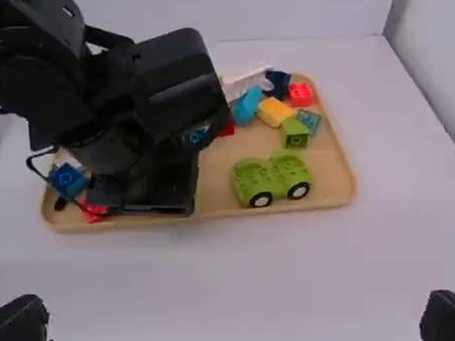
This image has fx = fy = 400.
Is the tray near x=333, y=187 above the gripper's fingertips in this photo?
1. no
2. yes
2. yes
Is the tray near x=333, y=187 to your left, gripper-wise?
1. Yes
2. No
2. No
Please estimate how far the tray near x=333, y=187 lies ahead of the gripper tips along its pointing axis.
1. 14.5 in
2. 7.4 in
1. 14.5 in
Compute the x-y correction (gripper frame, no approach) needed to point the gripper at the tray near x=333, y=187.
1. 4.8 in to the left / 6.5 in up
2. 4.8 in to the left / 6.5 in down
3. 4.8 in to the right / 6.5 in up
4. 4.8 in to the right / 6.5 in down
4. 4.8 in to the right / 6.5 in down
